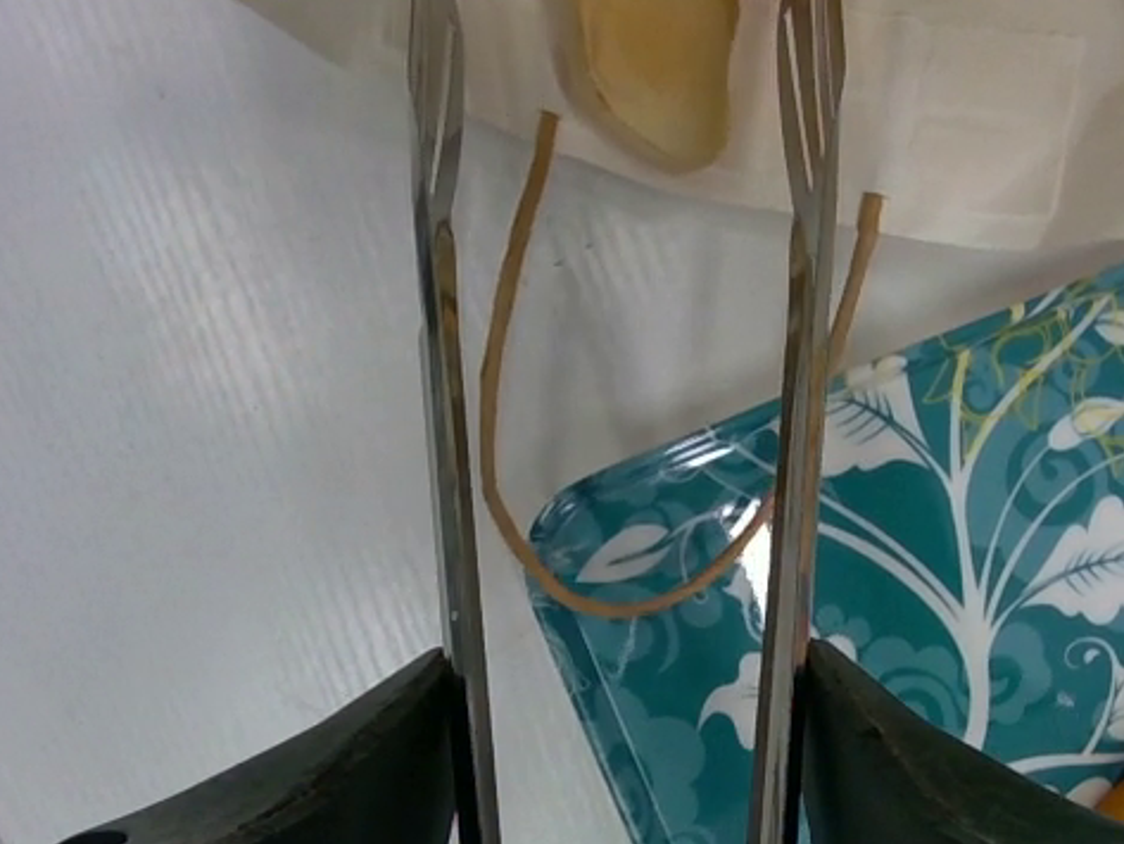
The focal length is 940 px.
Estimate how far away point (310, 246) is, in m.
0.22
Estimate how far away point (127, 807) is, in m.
0.24
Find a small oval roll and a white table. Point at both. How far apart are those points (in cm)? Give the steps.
Small oval roll: at (654, 48), depth ≈ 18.7 cm
White table: at (136, 443), depth ≈ 22.7 cm
Difference in the image plane ≈ 14.7 cm
Depth difference = 22.7 − 18.7 = 4.0 cm
Total distance = √(difference in the image plane² + depth difference²) = √(14.7² + 4.0²) = 15.2 cm
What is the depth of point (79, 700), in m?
0.24
